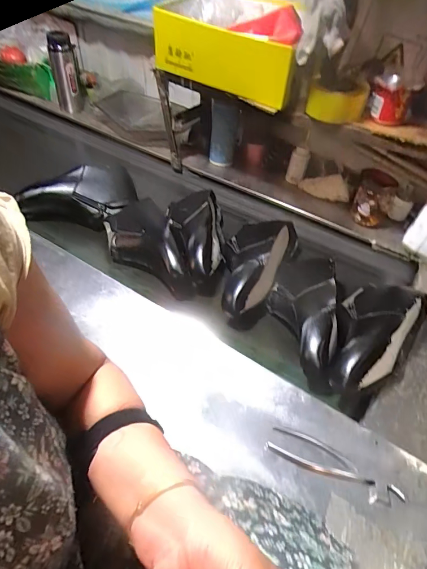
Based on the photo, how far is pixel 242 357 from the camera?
2.130 feet

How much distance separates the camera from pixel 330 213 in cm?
102.7

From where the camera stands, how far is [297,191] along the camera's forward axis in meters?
1.061

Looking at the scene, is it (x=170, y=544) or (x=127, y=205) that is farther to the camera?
(x=127, y=205)

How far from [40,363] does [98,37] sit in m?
1.166

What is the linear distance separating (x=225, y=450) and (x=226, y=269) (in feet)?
1.361

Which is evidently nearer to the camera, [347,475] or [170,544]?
[170,544]

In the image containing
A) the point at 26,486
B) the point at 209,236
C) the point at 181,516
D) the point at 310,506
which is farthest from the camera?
the point at 209,236

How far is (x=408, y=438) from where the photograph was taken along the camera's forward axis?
0.589 metres

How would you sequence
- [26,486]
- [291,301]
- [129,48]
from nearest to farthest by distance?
[26,486]
[291,301]
[129,48]

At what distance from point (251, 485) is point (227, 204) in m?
0.740

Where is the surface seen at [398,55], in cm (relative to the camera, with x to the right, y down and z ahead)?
(41.9, -52.0, 85.6)

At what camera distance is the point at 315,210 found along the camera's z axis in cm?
103.2

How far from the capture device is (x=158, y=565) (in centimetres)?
25.3

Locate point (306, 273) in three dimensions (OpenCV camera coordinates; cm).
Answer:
(18.7, -2.2, 75.6)

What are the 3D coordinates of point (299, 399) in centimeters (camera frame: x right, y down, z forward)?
(13.8, 18.4, 60.4)

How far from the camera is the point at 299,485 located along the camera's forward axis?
1.729 feet

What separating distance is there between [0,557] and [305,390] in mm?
477

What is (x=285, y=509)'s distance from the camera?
1.463ft

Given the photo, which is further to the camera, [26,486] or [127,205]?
[127,205]

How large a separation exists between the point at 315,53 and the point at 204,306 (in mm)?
512

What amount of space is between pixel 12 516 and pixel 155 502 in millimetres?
95

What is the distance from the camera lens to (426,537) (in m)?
0.489
